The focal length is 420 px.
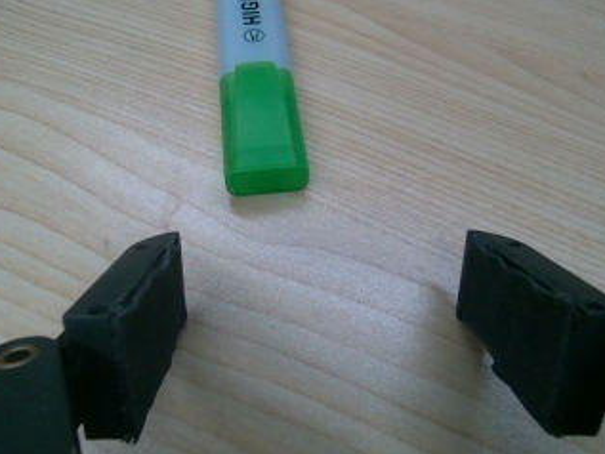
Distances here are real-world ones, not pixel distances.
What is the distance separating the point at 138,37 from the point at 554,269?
0.16m

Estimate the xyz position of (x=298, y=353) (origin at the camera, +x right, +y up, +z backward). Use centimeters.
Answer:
(-0.1, -3.2, -10.5)

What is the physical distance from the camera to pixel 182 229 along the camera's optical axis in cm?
12.0

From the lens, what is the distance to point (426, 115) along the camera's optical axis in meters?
0.14

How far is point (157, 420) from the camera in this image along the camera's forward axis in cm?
9.6

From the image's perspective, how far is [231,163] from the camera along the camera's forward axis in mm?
116

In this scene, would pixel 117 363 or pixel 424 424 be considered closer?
pixel 117 363

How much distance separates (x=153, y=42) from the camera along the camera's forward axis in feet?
0.52

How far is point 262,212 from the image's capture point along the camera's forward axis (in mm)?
124

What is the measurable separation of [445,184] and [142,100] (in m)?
0.11

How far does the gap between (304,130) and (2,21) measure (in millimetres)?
135

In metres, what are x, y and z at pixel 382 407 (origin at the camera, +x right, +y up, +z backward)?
(0.019, -0.043, -0.099)

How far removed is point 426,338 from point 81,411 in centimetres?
8.0

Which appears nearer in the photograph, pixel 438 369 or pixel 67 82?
pixel 438 369

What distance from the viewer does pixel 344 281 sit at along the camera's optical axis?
0.11 meters

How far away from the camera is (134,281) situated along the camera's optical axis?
69 millimetres

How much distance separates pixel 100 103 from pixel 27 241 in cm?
5.5

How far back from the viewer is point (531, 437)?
9.8 centimetres

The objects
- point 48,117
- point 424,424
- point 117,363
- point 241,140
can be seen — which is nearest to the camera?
point 117,363

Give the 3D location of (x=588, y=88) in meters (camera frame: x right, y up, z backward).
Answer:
(0.104, 0.051, -0.155)

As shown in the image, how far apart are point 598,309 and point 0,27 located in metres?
0.21

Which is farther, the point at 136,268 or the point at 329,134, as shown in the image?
the point at 329,134

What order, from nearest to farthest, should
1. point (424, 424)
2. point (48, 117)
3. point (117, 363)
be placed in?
point (117, 363) → point (424, 424) → point (48, 117)
